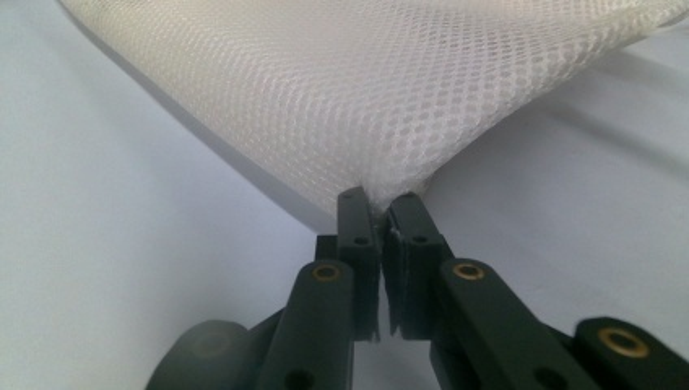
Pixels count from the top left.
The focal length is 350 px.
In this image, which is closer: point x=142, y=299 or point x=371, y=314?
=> Point x=371, y=314.
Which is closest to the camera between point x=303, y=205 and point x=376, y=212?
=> Point x=376, y=212.
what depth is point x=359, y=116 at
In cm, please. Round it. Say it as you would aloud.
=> Eleven centimetres.
